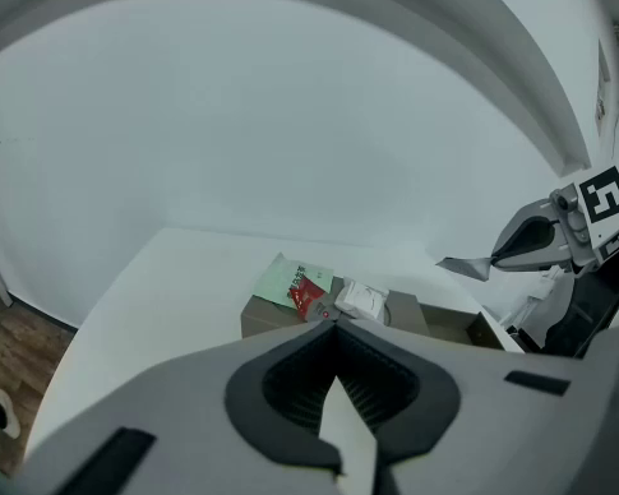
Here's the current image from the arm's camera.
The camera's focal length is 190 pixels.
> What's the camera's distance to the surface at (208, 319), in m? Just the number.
0.270
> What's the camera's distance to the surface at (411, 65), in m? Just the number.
0.299
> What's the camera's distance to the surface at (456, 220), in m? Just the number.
0.559
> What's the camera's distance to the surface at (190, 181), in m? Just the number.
0.401
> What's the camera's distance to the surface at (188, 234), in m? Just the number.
0.438
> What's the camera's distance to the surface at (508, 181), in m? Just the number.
0.502
